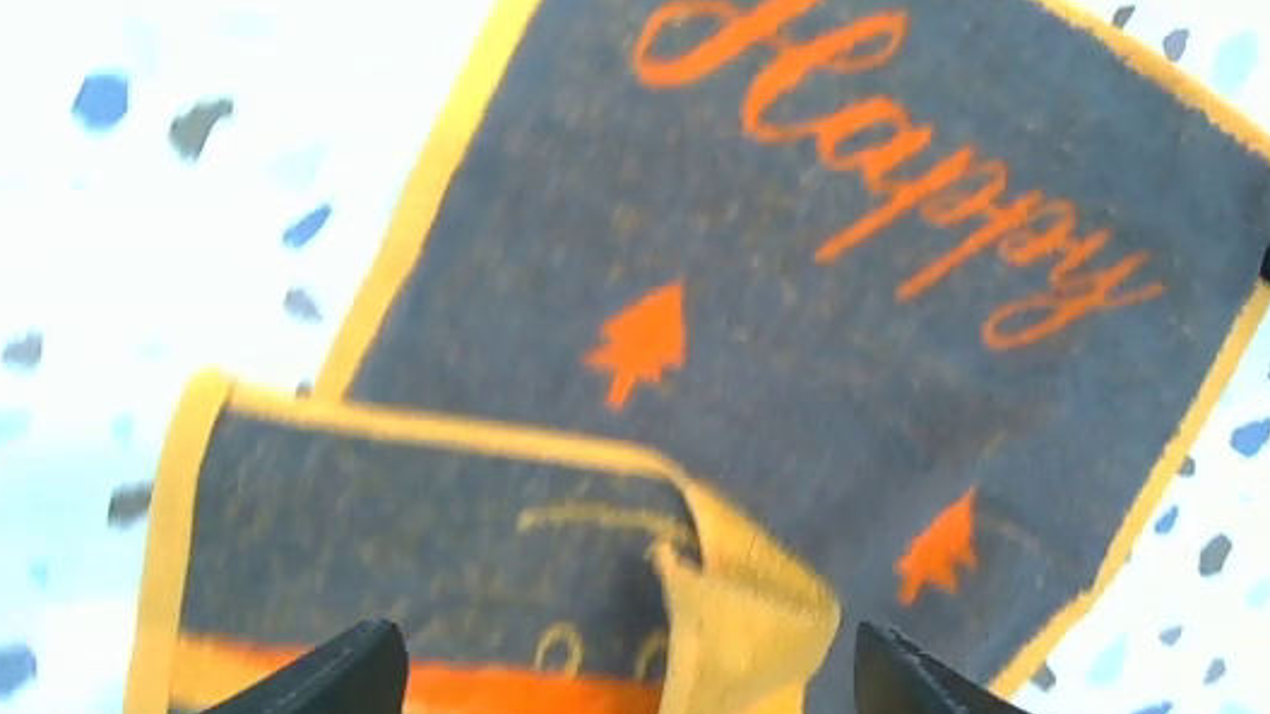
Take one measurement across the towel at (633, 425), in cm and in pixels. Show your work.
Real span ≈ 23.5 cm
Edge pixels: (381, 254), (1016, 684)
Apparent span = √((1016 - 381)² + (684 - 254)²) = 767 px
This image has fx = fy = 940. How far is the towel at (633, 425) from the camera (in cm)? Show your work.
Depth = focal length × real span / apparent span = 940 × 23.5 / 767 = 28.8 cm
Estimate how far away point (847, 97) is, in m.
0.266
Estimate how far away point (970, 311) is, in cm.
28.4
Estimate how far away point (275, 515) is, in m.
0.248
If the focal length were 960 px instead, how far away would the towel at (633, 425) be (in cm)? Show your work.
Depth = focal length × real span / apparent span = 960 × 23.5 / 767 = 29.4 cm
